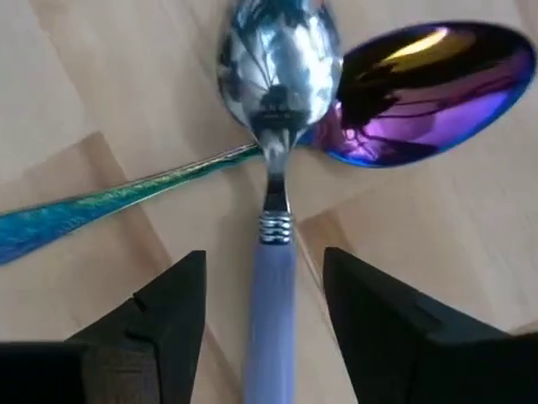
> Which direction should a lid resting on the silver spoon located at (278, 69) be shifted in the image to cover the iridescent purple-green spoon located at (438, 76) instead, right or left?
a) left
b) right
b
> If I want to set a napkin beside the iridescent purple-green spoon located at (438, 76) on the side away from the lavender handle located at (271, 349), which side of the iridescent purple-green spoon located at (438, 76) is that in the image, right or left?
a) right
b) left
a
